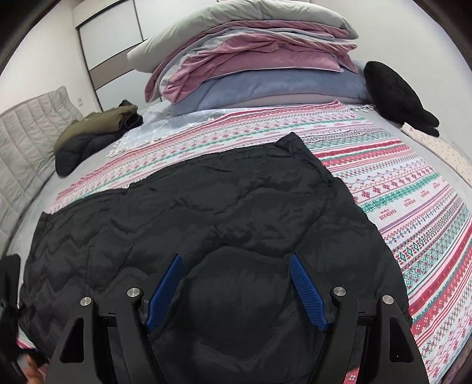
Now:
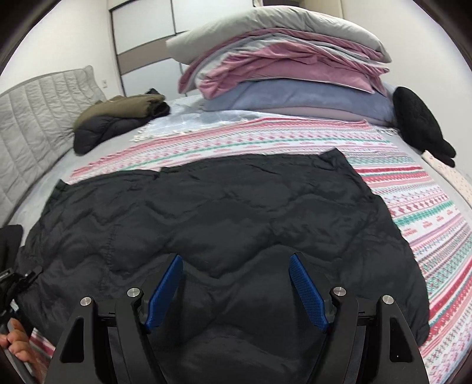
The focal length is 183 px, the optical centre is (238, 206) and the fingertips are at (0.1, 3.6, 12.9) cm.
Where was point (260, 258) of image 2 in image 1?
[207, 262]
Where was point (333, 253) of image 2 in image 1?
[283, 249]
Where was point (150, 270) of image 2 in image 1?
[117, 283]
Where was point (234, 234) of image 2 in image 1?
[180, 242]
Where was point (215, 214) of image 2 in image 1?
[164, 223]
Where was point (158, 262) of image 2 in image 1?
[124, 275]
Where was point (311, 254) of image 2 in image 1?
[260, 252]
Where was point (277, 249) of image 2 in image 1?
[223, 251]
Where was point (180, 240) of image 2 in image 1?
[137, 252]
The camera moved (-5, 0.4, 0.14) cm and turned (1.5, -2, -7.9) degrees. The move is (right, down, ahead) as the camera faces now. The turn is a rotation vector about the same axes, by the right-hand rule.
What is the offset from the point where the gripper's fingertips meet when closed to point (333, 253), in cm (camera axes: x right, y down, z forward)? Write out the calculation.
Match in image 1: (283, 249)
Lens distortion: too large to triangulate
Depth: about 14.4 cm
Right of the camera: about 8.6 cm
Down from the camera: about 4.3 cm
Offset = (right, down, depth) - fingertips = (8.6, 4.3, 14.4) - (0.1, 3.6, 12.9) = (8.5, 0.7, 1.5) cm
Between the fingers? no
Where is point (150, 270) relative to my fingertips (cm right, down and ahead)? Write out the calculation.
Match in image 1: (117, 283)
Lens distortion: too large to triangulate
Depth: about 14.9 cm
Right of the camera: about -8.3 cm
Down from the camera: about 6.0 cm
Offset = (right, down, depth) - fingertips = (-8.3, 6.0, 14.9) - (0.1, 3.6, 12.9) = (-8.4, 2.4, 2.0) cm
Between the fingers? no
